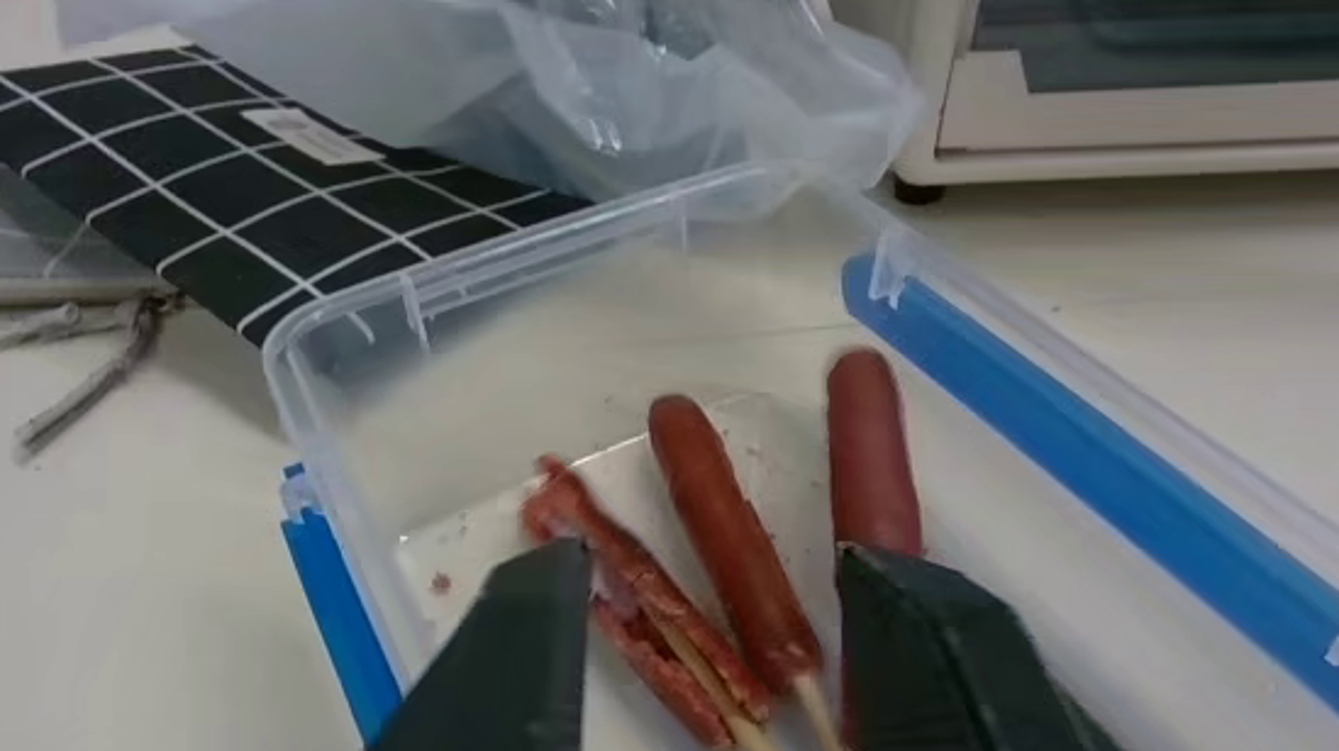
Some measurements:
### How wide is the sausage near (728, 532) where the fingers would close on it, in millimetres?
around 15 millimetres

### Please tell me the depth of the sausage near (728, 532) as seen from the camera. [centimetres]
around 21 centimetres

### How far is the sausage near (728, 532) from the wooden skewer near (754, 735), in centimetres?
around 4 centimetres

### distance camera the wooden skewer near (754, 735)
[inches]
around 7 inches

